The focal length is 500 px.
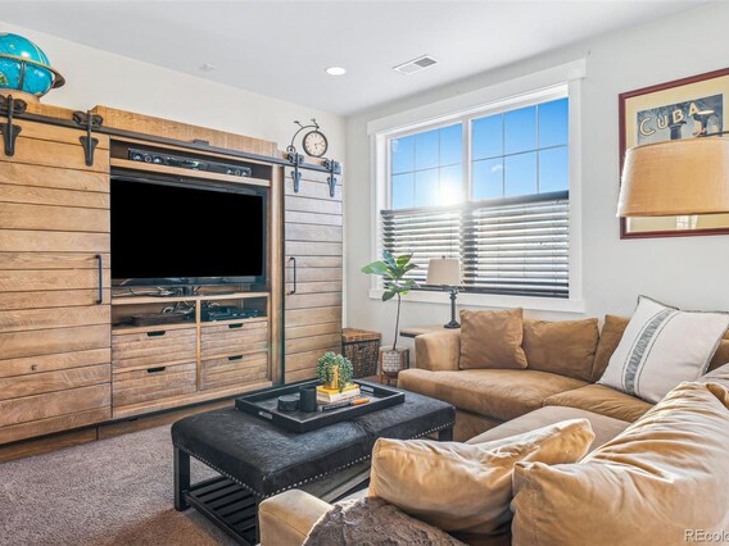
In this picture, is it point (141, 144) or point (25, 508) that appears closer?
point (25, 508)

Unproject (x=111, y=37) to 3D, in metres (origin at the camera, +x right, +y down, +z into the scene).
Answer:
(-1.76, -1.63, 3.45)

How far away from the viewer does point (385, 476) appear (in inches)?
38.0

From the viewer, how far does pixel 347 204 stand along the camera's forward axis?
17.6 feet

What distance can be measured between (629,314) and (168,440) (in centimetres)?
318

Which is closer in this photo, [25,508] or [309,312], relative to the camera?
[25,508]

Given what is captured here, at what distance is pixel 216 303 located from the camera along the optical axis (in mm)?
4305

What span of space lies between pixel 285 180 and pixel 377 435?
2.76 metres

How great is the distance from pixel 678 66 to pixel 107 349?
4.09 metres

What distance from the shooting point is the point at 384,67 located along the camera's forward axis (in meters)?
3.96

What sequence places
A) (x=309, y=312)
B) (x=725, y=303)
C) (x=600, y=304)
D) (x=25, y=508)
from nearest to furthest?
(x=25, y=508)
(x=725, y=303)
(x=600, y=304)
(x=309, y=312)

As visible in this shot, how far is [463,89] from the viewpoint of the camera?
430cm

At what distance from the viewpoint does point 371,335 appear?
15.7ft

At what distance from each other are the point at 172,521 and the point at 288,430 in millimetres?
691

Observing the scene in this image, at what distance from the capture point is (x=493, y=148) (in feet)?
13.9

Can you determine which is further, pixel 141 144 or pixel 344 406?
pixel 141 144

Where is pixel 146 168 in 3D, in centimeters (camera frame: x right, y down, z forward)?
(-157, -75, 358)

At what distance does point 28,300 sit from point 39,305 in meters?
0.06

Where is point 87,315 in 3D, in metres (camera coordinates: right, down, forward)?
(-1.78, 0.28, 3.20)

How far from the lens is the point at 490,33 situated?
3.42 meters

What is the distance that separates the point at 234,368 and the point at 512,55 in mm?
3251

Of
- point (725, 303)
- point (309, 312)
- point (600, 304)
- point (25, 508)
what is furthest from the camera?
point (309, 312)

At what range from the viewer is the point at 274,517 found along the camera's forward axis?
3.96 feet
